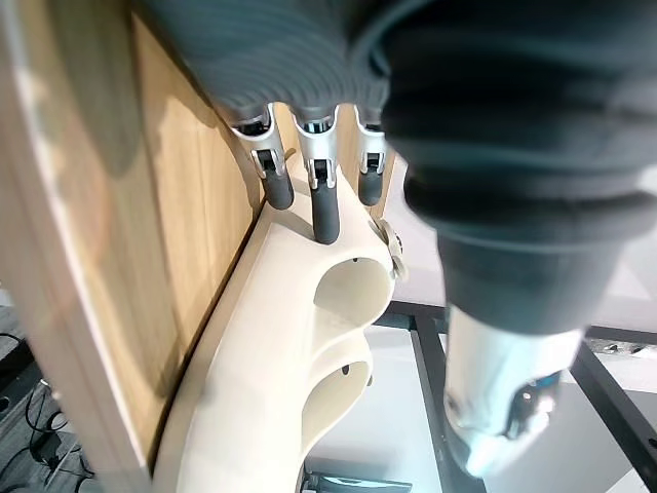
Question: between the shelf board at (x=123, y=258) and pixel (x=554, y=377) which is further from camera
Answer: Pixel (x=554, y=377)

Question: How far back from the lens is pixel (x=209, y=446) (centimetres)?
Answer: 6 cm

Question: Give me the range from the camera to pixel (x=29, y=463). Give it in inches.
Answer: 35 in

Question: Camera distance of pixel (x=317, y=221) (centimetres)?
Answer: 13 cm

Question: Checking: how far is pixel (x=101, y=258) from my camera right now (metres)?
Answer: 0.04 m

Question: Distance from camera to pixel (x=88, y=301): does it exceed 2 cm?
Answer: Yes

